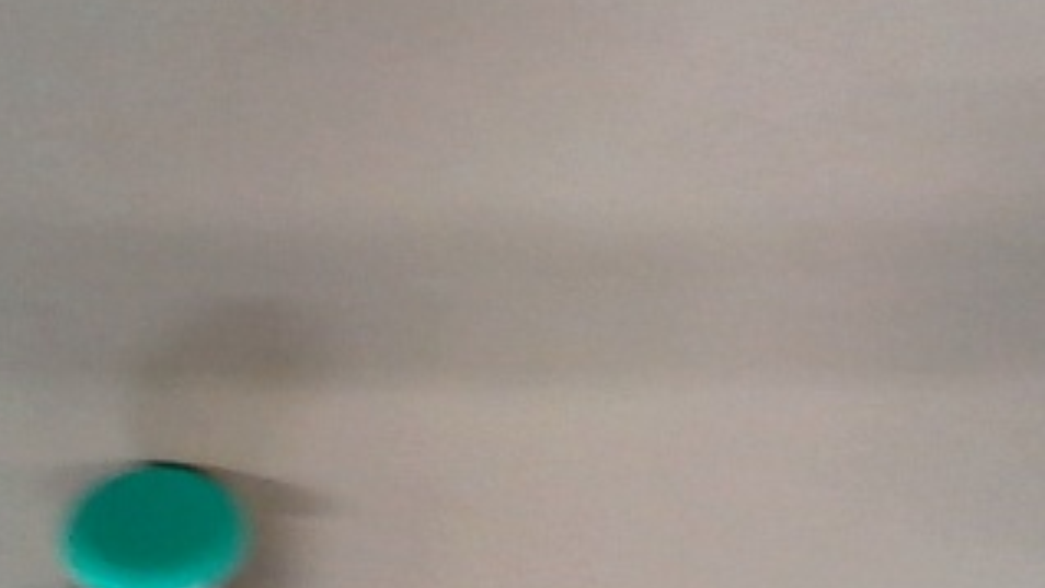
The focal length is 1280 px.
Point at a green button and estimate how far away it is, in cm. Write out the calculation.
Location: (156, 533)
Endpoints: (64, 533), (248, 533)
Apparent span = 248 − 64 = 184 px
Physical span ≈ 3.9 cm
Depth = focal length × physical span ÷ apparent span = 1280 × 3.9 ÷ 184 = 27.1 cm
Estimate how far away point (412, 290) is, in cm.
27.1
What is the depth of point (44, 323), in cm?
27.7
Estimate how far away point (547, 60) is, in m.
0.246
